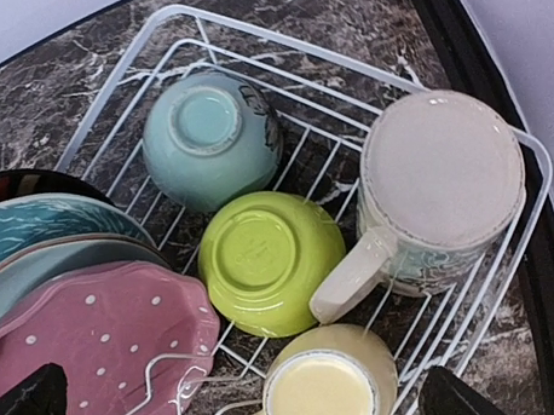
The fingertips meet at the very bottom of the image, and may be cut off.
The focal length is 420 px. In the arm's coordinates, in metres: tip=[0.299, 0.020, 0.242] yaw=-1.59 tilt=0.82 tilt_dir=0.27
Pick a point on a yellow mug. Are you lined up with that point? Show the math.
Yellow mug: at (330, 384)
Going straight down, the gripper lands at: (309, 360)
Gap right in the image ≈ 0.010 m
Gap up in the image ≈ -0.012 m
Image right, in the arm's axes = (cos(yaw), sin(yaw)) = (cos(-1.59), sin(-1.59)) = (-0.019, -1.000)
Image up, in the arm's axes = (-sin(yaw), cos(yaw)) = (1.000, -0.019)
Move = gap right × image right + gap up × image up = 0.010 × (-0.019, -1.000) + (-0.012) × (1.000, -0.019) = (-0.012, -0.010) m
Goal = tip + move = (0.299, 0.020) + (-0.012, -0.010) = (0.287, 0.010) m
Distance to move = √((-0.012)² + (-0.010)²) = 0.016 m
Lined up (within 0.02 m)? 0.016 < 0.02, so yes
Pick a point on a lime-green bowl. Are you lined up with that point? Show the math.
Lime-green bowl: at (271, 246)
Going straight down, the gripper lands at: (309, 360)
Gap right in the image ≈ -0.032 m
Gap up in the image ≈ 0.070 m
Image right, in the arm's axes = (cos(yaw), sin(yaw)) = (cos(-1.59), sin(-1.59)) = (-0.019, -1.000)
Image up, in the arm's axes = (-sin(yaw), cos(yaw)) = (1.000, -0.019)
Move = gap right × image right + gap up × image up = -0.032 × (-0.019, -1.000) + 0.070 × (1.000, -0.019) = (0.071, 0.031) m
Goal = tip + move = (0.299, 0.020) + (0.071, 0.031) = (0.370, 0.051) m
Distance to move = √(0.071² + 0.031²) = 0.077 m
Lined up (within 0.02 m)? 0.077 ≥ 0.02, so no
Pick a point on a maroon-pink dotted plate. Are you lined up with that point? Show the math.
Maroon-pink dotted plate: at (99, 323)
Going straight down, the gripper lands at: (309, 360)
Gap right in the image ≈ -0.126 m
Gap up in the image ≈ 0.017 m
Image right, in the arm's axes = (cos(yaw), sin(yaw)) = (cos(-1.59), sin(-1.59)) = (-0.019, -1.000)
Image up, in the arm's axes = (-sin(yaw), cos(yaw)) = (1.000, -0.019)
Move = gap right × image right + gap up × image up = -0.126 × (-0.019, -1.000) + 0.017 × (1.000, -0.019) = (0.019, 0.126) m
Goal = tip + move = (0.299, 0.020) + (0.019, 0.126) = (0.318, 0.146) m
Distance to move = √(0.019² + 0.126²) = 0.127 m
Lined up (within 0.02 m)? 0.127 ≥ 0.02, so no
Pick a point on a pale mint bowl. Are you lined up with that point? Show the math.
Pale mint bowl: at (212, 133)
Going straight down, the gripper lands at: (309, 360)
Gap right in the image ≈ -0.068 m
Gap up in the image ≈ 0.149 m
Image right, in the arm's axes = (cos(yaw), sin(yaw)) = (cos(-1.59), sin(-1.59)) = (-0.019, -1.000)
Image up, in the arm's axes = (-sin(yaw), cos(yaw)) = (1.000, -0.019)
Move = gap right × image right + gap up × image up = -0.068 × (-0.019, -1.000) + 0.149 × (1.000, -0.019) = (0.150, 0.065) m
Goal = tip + move = (0.299, 0.020) + (0.150, 0.065) = (0.449, 0.085) m
Distance to move = √(0.150² + 0.065²) = 0.163 m
Lined up (within 0.02 m)? 0.163 ≥ 0.02, so no
